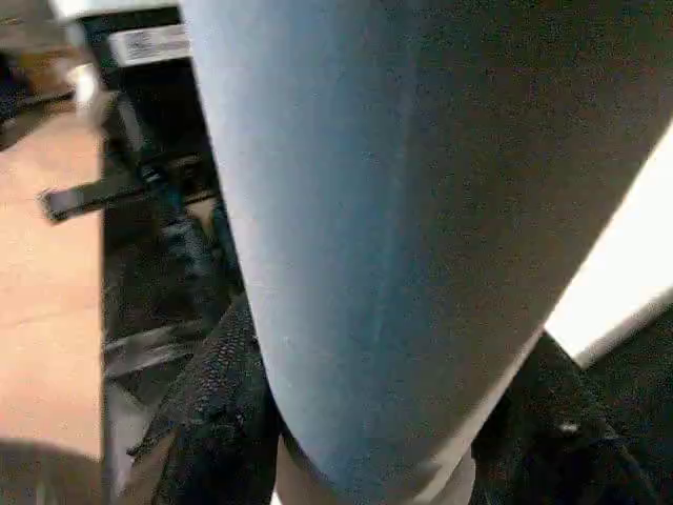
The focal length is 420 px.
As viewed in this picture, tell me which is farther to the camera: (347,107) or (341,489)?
(341,489)

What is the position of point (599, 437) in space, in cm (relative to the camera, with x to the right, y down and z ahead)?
(4.2, 2.9, 6.5)

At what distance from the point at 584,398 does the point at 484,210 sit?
0.049m

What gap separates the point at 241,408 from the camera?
0.072 metres

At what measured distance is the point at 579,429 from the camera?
6.6 centimetres

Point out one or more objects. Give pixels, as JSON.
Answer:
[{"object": "held leg", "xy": [390, 210]}]

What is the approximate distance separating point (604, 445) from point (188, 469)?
63 millimetres

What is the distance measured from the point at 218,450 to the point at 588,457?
0.058 metres

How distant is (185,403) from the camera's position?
6.9 cm

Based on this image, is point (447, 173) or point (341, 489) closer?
point (447, 173)

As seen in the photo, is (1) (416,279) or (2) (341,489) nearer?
(1) (416,279)

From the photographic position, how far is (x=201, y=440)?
2.55 inches

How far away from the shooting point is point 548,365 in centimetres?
7.7

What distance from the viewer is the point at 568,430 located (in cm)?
6.7

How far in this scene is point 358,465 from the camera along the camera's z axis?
0.259 ft

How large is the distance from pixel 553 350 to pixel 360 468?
44mm

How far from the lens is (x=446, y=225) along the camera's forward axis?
4.4 cm

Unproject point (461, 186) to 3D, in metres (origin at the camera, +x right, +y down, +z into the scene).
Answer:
(0.013, -0.007, 0.041)
